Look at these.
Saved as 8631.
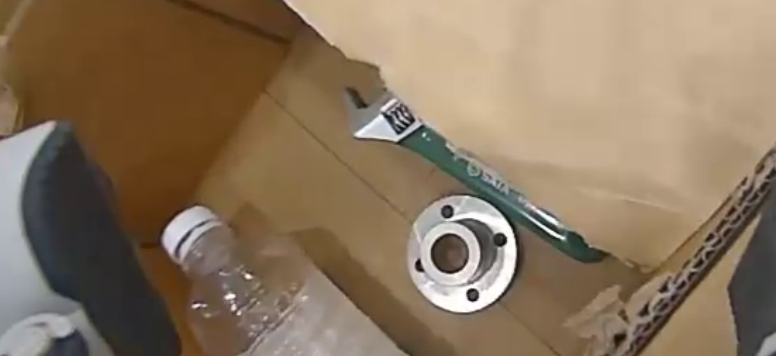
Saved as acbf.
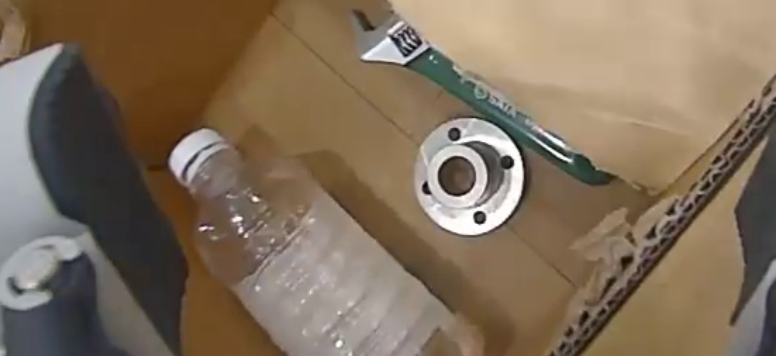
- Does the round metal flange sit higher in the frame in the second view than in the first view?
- yes
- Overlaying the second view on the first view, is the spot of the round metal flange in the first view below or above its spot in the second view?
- below
